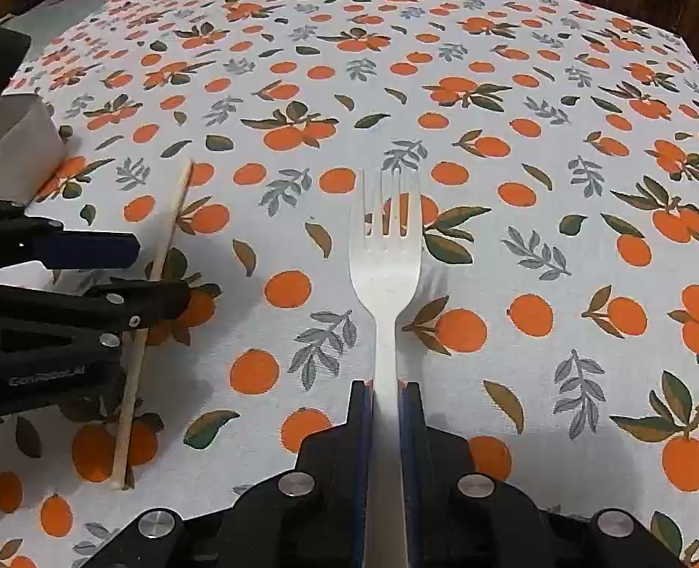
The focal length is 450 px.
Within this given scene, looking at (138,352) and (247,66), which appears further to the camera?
(247,66)

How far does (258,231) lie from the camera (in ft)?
0.739

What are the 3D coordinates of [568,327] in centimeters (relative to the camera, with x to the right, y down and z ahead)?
(9.6, 1.9, 18.2)

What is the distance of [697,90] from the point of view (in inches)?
12.24

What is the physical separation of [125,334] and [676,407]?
25.4 cm

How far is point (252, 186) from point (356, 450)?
18.7 centimetres

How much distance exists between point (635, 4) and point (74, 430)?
0.734 meters

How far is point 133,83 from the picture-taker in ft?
1.130

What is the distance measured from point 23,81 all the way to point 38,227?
0.427 meters

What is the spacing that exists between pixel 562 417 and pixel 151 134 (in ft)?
1.008

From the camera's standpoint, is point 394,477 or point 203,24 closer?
point 394,477

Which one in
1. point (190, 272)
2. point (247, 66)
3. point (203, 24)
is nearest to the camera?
point (190, 272)

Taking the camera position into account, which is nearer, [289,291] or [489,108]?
[289,291]

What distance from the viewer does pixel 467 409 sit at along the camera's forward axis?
16.6cm

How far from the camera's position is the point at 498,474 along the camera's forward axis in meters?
0.149

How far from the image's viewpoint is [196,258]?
21.8 centimetres

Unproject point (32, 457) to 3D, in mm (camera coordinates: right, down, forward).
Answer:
(-149, 79, 160)

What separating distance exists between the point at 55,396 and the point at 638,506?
208 mm

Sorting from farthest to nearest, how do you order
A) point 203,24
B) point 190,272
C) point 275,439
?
1. point 203,24
2. point 190,272
3. point 275,439

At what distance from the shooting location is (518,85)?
0.299 m

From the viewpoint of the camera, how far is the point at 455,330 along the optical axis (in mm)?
186

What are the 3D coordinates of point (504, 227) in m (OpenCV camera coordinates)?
(0.078, -0.029, 0.217)

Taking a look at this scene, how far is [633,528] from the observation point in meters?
0.058
